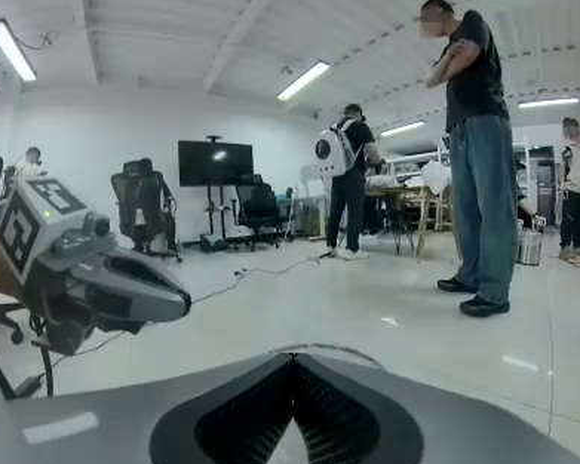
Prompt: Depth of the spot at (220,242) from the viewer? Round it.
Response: approx. 132 inches

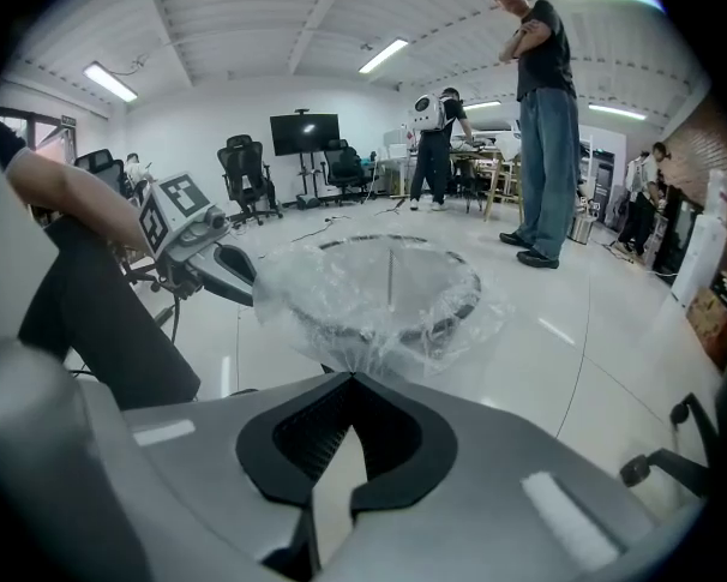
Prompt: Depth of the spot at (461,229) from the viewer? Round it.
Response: approx. 52 inches

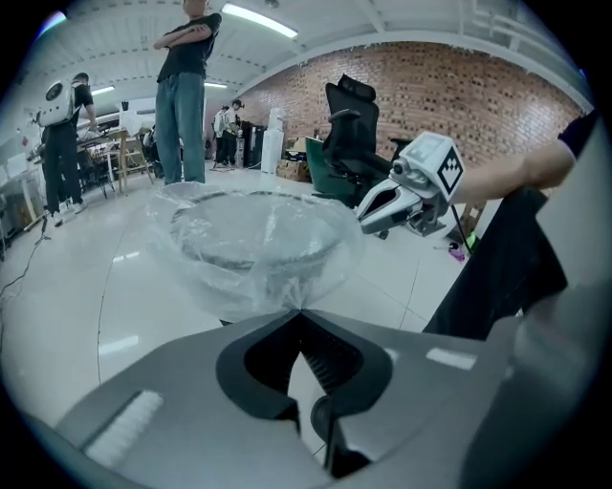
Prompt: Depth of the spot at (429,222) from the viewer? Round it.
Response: approx. 8 inches

